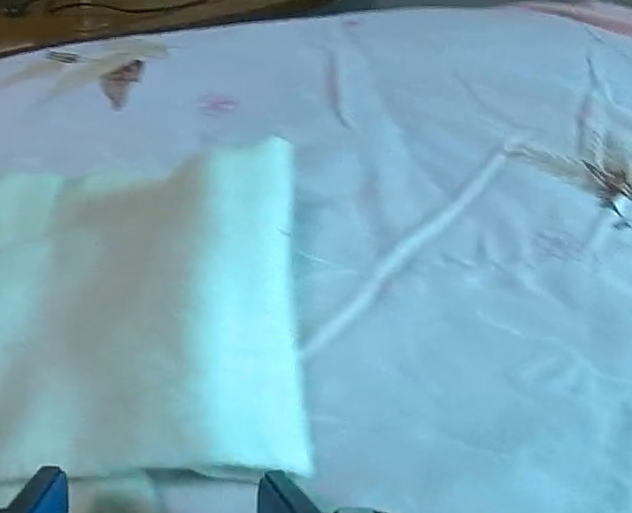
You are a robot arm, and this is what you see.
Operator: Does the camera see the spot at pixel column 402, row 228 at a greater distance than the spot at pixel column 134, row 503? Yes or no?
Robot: yes
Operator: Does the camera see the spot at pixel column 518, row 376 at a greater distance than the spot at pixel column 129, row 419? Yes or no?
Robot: yes
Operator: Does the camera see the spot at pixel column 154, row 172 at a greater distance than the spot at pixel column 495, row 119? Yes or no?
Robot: no
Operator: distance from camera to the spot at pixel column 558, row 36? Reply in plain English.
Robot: Depth: 50.0 centimetres.
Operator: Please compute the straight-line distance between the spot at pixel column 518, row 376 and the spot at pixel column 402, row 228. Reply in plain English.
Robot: Just about 9.0 centimetres.
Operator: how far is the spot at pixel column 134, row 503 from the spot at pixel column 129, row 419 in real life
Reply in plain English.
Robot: Looks like 2.7 centimetres.
